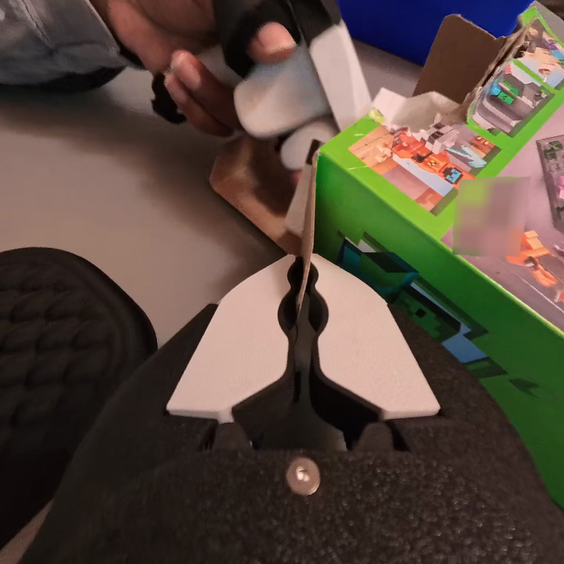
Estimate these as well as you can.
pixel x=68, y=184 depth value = 22.0 cm
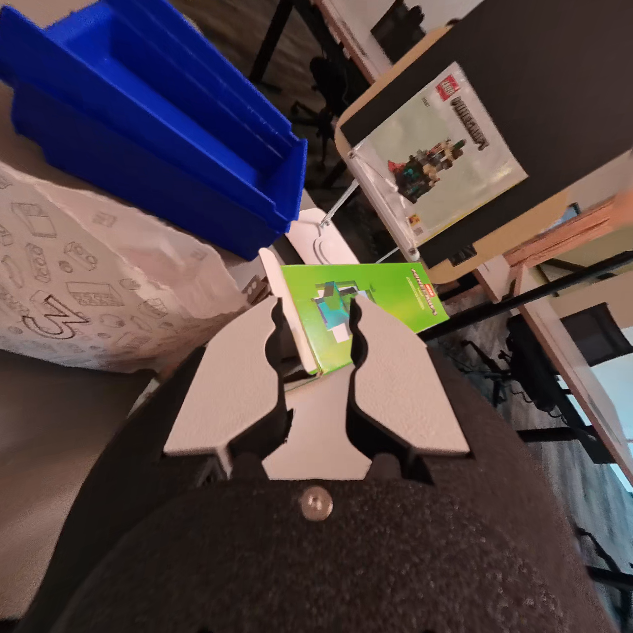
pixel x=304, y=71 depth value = 292.2 cm
